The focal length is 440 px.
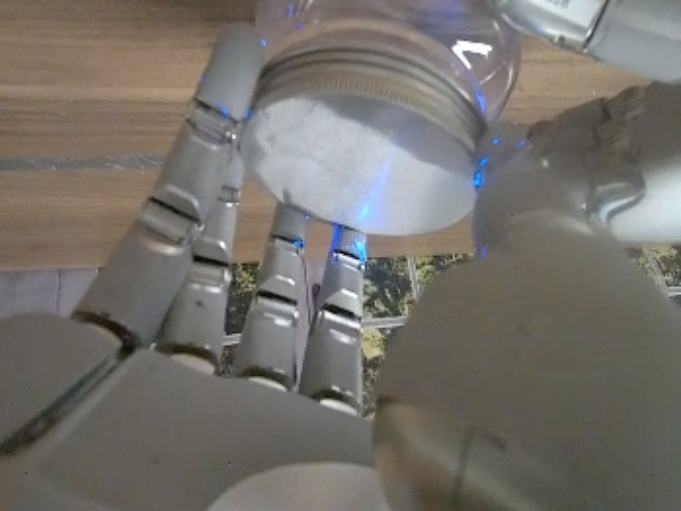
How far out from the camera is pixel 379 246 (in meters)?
0.597

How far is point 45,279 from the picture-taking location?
1.920 ft

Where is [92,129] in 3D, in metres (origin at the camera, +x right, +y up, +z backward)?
(-0.186, 0.087, -0.329)

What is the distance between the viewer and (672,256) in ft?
2.253

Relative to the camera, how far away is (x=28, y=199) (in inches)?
16.14

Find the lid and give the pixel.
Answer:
(356, 135)

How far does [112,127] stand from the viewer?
328 millimetres

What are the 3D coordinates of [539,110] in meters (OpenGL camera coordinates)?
(0.159, 0.107, -0.359)

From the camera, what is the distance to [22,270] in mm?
566

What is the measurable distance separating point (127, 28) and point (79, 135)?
4.62 inches

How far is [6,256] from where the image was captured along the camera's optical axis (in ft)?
1.706

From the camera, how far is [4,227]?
1.497 feet
